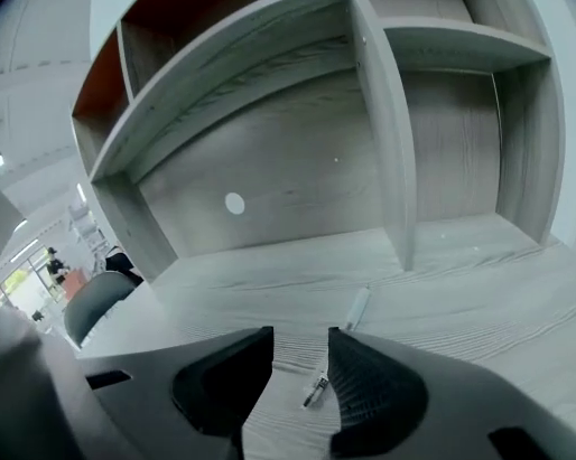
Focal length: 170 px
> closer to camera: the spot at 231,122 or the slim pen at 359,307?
slim pen at 359,307
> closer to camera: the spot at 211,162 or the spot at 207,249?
spot at 211,162
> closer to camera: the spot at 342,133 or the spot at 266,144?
spot at 342,133
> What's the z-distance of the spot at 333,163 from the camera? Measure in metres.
0.279
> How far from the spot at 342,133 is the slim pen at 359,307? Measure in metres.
0.259
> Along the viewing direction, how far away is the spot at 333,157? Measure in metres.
0.274
